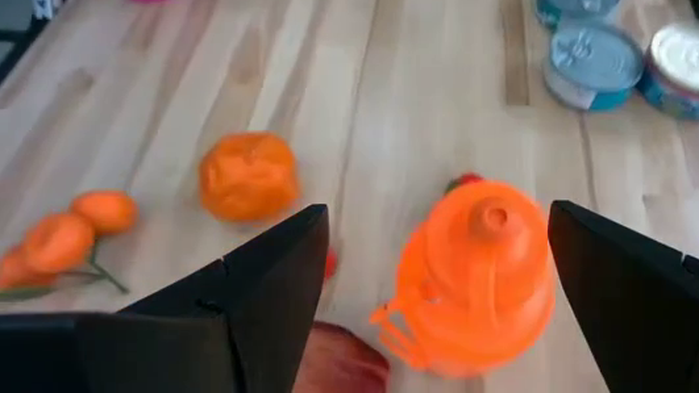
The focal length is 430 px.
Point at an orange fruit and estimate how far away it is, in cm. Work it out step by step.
Location: (104, 207)
Endpoints: (103, 191), (103, 233)
Apparent size = 233 - 191 = 42 px
True size ≈ 3.2 cm
Depth = focal length · true size / apparent size = 430 · 3.2 / 42 = 32.8 cm
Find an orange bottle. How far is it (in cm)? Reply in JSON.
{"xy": [473, 301], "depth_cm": 14.9}
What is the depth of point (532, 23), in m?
0.464
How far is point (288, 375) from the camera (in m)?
0.080
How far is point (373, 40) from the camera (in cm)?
45.8
